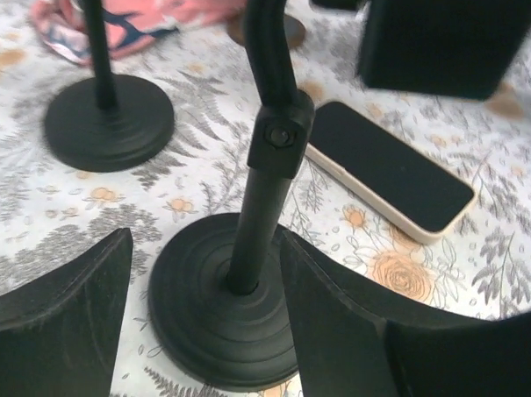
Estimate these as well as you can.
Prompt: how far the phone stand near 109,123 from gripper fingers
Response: 191 millimeters in a straight line.

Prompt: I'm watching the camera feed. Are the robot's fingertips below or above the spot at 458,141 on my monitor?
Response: In the photo, the robot's fingertips are below the spot at 458,141.

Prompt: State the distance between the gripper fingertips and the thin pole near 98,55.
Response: Roughly 190 millimeters.

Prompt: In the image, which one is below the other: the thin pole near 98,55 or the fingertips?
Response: In the image, the fingertips are below the thin pole near 98,55.

